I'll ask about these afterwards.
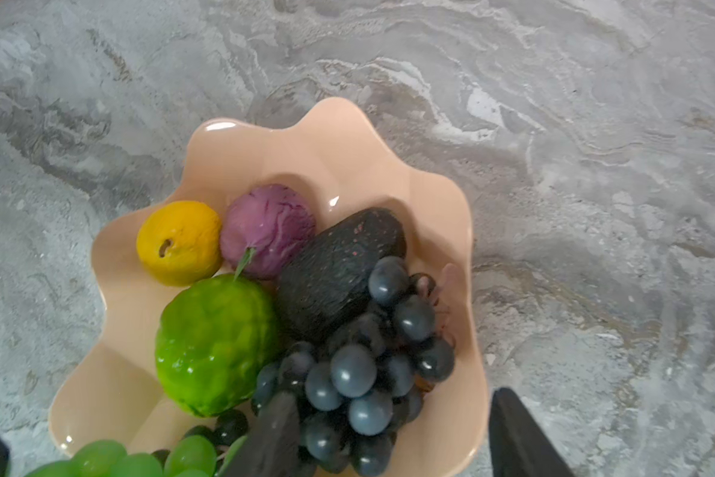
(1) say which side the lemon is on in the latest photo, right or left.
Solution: left
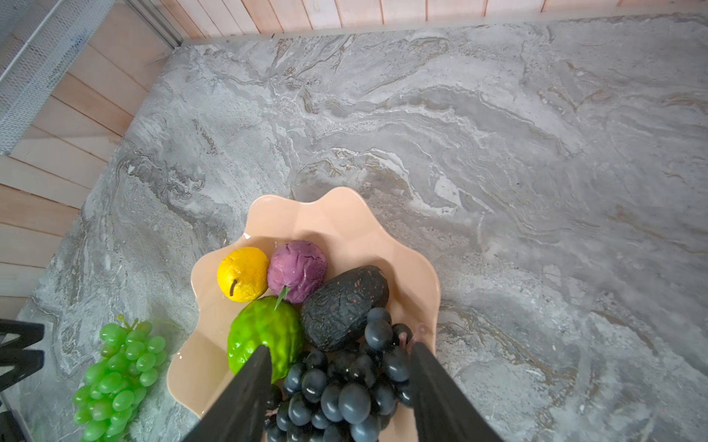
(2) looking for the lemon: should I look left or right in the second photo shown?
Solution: left
